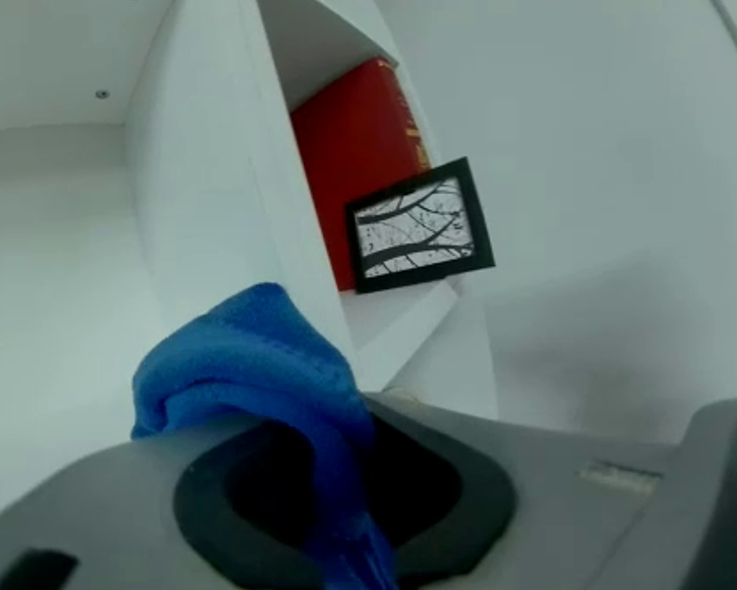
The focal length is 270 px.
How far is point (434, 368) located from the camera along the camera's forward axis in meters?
0.457

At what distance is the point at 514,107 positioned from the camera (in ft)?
1.165

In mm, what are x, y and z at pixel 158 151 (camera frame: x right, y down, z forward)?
(-171, -118, 162)

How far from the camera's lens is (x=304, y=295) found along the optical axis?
120mm

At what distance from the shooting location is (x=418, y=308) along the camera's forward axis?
211 mm

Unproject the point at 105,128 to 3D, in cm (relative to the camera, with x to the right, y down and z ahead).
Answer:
(-30.2, -19.2, 18.7)

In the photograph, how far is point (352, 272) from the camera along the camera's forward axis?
317mm

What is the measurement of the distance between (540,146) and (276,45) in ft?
1.306

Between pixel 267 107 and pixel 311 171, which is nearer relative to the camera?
pixel 267 107

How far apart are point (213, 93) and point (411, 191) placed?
0.210 metres

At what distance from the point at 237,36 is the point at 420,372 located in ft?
1.622

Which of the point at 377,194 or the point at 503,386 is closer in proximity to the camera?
the point at 377,194

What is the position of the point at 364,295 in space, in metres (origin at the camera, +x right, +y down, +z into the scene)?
(-0.004, 0.001, 0.295)

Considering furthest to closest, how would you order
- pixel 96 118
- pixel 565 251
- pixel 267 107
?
1. pixel 565 251
2. pixel 96 118
3. pixel 267 107

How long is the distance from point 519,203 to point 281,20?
414 mm

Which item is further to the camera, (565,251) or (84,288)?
(565,251)

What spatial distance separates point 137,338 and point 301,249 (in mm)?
254

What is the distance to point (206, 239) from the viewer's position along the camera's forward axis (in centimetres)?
14.6

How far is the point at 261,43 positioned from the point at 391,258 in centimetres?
22.7

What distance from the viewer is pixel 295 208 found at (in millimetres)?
120

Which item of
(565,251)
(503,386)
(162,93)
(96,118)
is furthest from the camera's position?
(503,386)

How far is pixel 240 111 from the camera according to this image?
10.2 centimetres

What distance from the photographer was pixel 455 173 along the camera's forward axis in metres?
0.248
